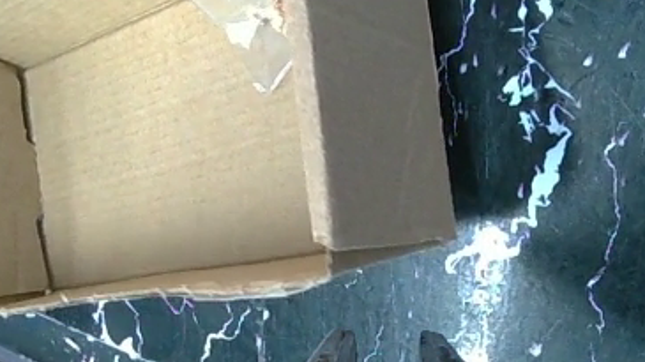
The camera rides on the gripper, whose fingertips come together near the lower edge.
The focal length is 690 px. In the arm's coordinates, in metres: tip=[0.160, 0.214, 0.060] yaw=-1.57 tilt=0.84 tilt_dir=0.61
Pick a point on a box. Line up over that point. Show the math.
Box: at (82, 149)
Spot straight below the gripper: (485, 302)
Offset right in the picture ≈ -0.153 m
Offset up in the picture ≈ 0.039 m
Picture right, in the arm's axes = (cos(yaw), sin(yaw)) = (cos(-1.57), sin(-1.57)) = (0.001, -1.000)
Picture up, in the arm's axes = (-sin(yaw), cos(yaw)) = (1.000, 0.001)
Move = offset right * picture right + offset up * picture up = -0.153 * (0.001, -1.000) + 0.039 * (1.000, 0.001) = (0.039, 0.153) m
Goal = tip + move = (0.160, 0.214) + (0.039, 0.153) = (0.199, 0.367) m
Length of the move = sqrt(0.039^2 + 0.153^2) = 0.158 m
Lined up to begin with (within 0.02 m)? 0.158 >= 0.02, so no
